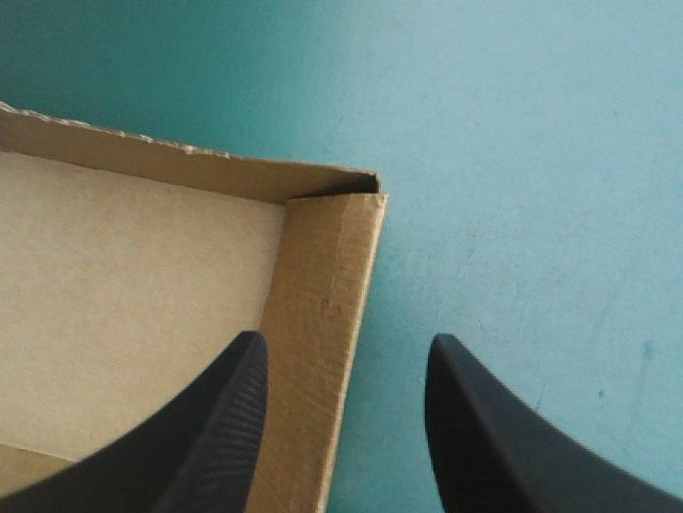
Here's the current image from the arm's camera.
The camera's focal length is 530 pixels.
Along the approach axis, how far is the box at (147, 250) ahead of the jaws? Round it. Around 19 centimetres forward.
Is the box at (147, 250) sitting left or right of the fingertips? I'm going with left.
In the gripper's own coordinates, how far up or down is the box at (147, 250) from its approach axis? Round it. You'd move 5 centimetres down.
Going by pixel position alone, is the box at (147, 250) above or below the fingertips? The box at (147, 250) appears above the fingertips in the picture.
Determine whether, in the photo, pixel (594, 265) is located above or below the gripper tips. Pixel (594, 265) appears above the gripper tips in the photo.
